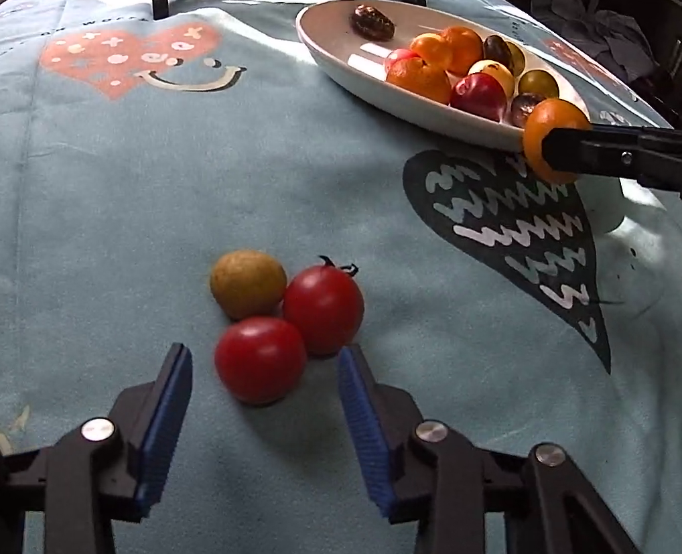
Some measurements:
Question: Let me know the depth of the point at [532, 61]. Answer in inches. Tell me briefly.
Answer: Approximately 13.6 inches.

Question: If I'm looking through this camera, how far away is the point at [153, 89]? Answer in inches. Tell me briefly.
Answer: Estimated at 9.2 inches.

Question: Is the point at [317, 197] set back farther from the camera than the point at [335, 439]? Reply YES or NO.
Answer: YES.

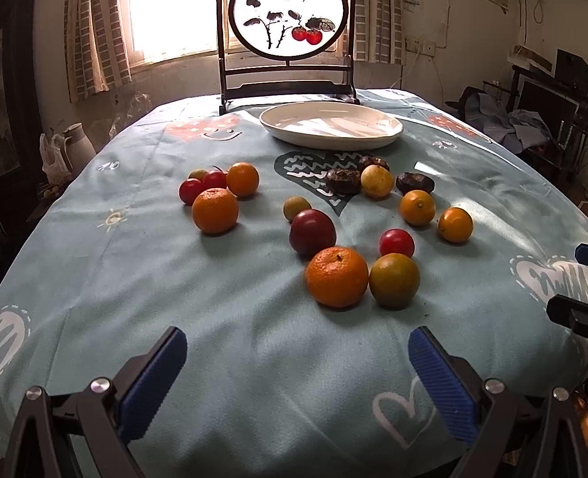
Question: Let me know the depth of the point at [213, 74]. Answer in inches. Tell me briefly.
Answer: Approximately 43.3 inches.

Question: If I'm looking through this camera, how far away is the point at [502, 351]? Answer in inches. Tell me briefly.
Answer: Estimated at 5.3 inches.

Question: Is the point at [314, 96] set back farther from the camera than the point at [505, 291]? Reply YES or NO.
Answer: YES.

